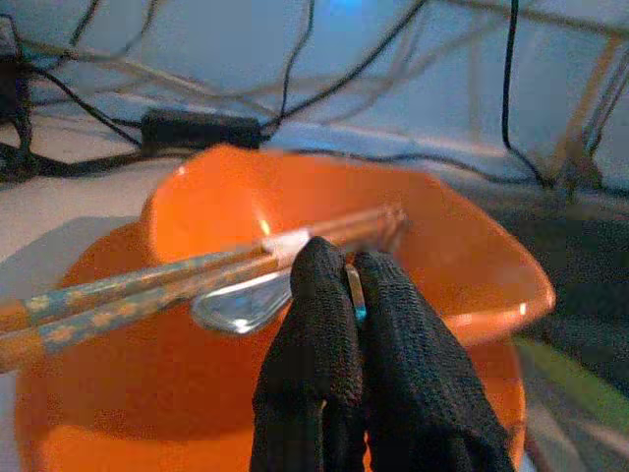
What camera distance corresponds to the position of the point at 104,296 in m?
0.10

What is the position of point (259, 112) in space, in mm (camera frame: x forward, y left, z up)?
(499, 69, 159)

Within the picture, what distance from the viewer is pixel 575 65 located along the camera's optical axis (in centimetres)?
49.1

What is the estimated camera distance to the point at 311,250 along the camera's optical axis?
0.303ft

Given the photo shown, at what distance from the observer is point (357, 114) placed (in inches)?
20.15

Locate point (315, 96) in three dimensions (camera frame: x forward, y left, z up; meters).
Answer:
(0.499, -0.002, 0.179)

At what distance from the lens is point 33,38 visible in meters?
0.45

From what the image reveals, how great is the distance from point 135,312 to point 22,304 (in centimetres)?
2.6

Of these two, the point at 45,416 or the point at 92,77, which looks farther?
the point at 92,77

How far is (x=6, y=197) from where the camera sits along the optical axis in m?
0.29

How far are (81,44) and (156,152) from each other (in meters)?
0.18

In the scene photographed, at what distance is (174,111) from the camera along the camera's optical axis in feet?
1.55

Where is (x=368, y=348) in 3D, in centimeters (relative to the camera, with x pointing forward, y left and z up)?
(6.8, -0.9, -1.9)

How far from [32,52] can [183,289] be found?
49.3 centimetres

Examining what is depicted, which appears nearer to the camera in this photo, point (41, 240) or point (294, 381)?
point (294, 381)

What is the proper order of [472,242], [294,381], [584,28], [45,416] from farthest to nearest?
[584,28] > [472,242] > [45,416] > [294,381]

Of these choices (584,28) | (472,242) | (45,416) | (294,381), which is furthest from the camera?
(584,28)

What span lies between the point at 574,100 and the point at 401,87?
234 mm

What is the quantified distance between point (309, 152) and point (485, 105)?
24.0cm

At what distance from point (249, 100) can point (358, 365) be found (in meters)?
0.48

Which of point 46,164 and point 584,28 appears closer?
point 46,164

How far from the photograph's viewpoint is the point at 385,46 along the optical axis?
0.47 metres

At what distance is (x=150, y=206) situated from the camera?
0.570 ft
